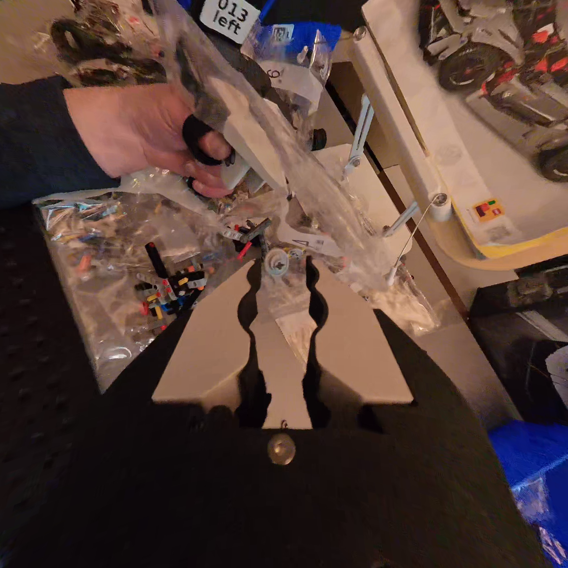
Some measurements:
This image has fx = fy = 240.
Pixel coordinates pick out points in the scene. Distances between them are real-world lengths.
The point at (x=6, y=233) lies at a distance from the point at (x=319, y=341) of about 14.3 inches.
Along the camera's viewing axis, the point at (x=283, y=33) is 16.4 inches out.
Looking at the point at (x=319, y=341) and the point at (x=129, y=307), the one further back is the point at (x=129, y=307).
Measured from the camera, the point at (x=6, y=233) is 10.0 inches away.
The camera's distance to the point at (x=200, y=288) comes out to 10.5 inches.
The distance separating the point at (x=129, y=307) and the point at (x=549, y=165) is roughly 16.2 inches.
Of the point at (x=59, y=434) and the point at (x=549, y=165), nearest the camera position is the point at (x=549, y=165).
